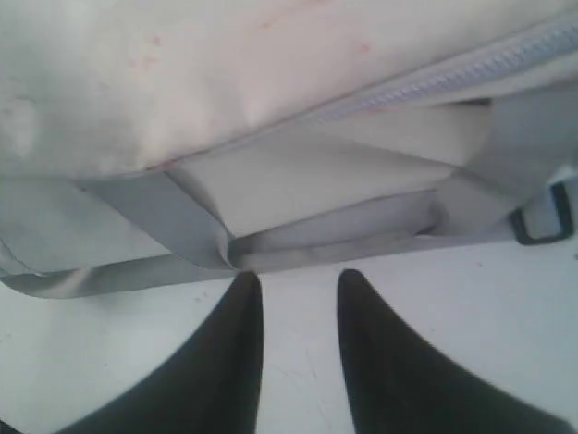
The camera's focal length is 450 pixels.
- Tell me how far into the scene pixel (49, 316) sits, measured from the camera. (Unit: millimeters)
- ~396 mm.
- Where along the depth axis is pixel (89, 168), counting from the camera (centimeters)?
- ~24.3 cm.
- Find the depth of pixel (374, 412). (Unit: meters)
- ~0.076 m.
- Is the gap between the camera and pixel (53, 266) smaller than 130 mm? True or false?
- False.
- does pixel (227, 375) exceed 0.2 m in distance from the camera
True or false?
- False.
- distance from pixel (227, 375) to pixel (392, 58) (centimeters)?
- ~14.3 cm.
